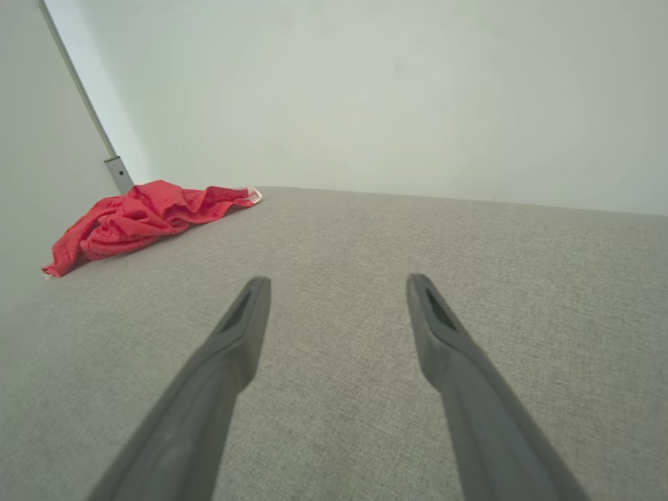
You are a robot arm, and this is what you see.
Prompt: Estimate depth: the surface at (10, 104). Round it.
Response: around 85 cm

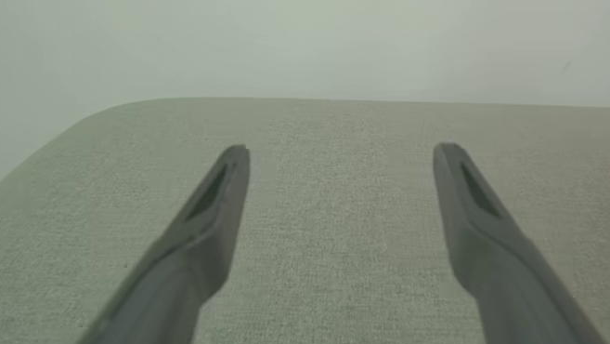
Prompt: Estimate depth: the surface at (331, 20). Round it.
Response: around 62 cm

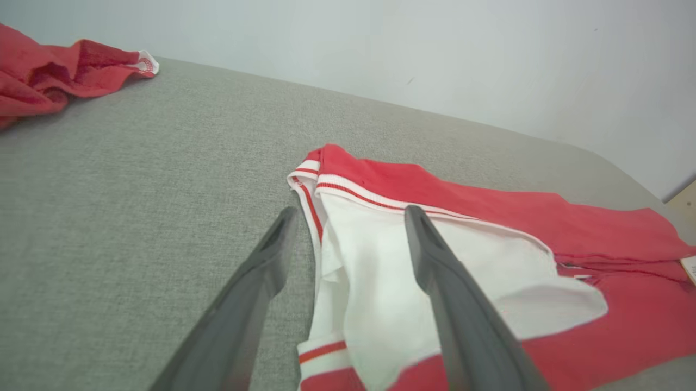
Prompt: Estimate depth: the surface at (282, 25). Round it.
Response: around 46 cm

